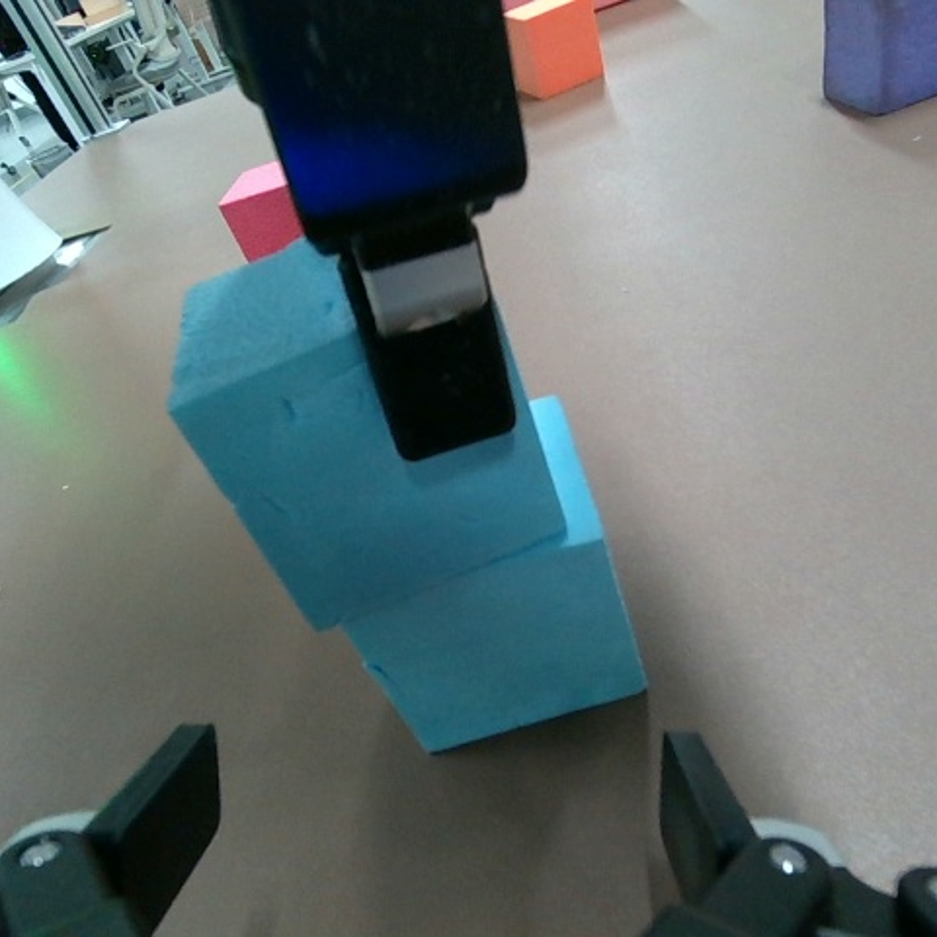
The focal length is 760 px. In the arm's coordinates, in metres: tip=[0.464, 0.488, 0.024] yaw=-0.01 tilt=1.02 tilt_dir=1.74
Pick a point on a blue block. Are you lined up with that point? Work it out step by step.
Blue block: pixel (360, 528)
Going straight down, the gripper lands at: (493, 817)
Error right in the picture ~ -0.002 m
Error up in the picture ~ 0.021 m
Picture right, in the arm's axes = (cos(yaw), sin(yaw)) = (cos(-0.01), sin(-0.01)) = (1.000, -0.010)
Picture up, in the arm's axes = (-sin(yaw), cos(yaw)) = (0.010, 1.000)
Move = error right * picture right + error up * picture up = -0.002 * (1.000, -0.010) + 0.021 * (0.010, 1.000) = (-0.002, 0.021) m
Goal = tip + move = (0.464, 0.488) + (-0.002, 0.021) = (0.462, 0.509) m
Length of the move = sqrt((-0.002)**2 + 0.021**2) = 0.021 m
Lined up (within 0.02 m)? 0.021 >= 0.02, so no
